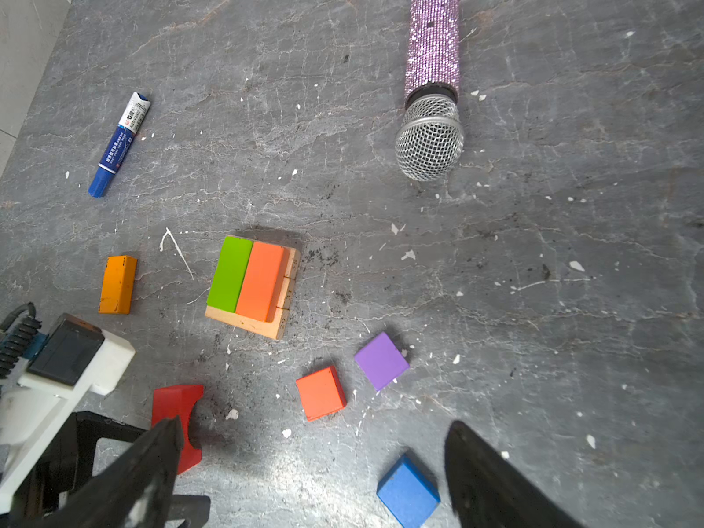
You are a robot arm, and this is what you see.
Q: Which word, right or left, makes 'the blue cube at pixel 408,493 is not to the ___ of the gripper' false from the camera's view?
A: Right
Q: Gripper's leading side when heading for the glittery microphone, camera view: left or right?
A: Right
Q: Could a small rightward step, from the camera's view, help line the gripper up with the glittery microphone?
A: Yes
